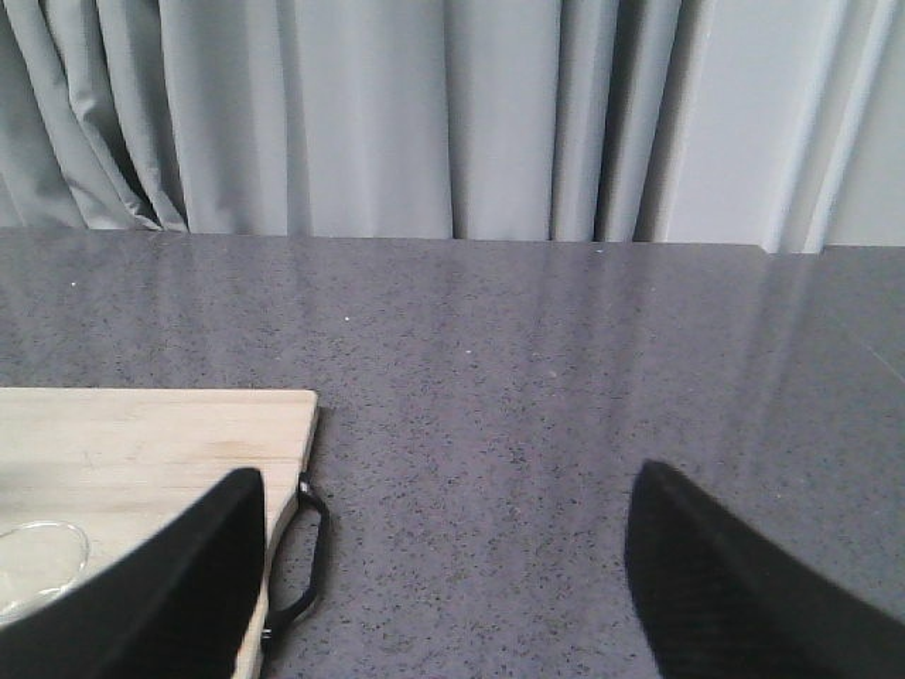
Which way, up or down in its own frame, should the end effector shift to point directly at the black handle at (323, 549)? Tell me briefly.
It's down in the gripper's frame.
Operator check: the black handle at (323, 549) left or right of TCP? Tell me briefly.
The black handle at (323, 549) lies to the gripper's left.
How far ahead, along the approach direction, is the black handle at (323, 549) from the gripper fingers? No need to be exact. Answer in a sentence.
In the pointing direction, the distance still to close between the jaws and the black handle at (323, 549) is 0.21 metres.
